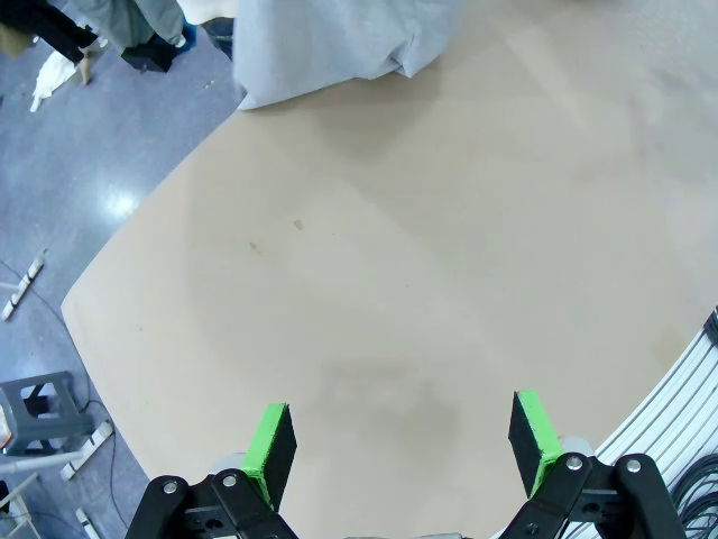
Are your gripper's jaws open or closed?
Open
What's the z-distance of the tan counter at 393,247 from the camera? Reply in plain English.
The distance between the lens and the tan counter at 393,247 is 41.3 cm.
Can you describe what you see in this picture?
A mostly bare tan tabletop is seen from above, with a light grey-blue cloth at its top edge, two black and green gripper fingers at the bottom, and a grey floor with a stool to the left.
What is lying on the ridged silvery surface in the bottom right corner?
Coiled black cables
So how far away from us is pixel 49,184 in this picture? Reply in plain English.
Seen from the camera, pixel 49,184 lies at a depth of 167.4 cm.
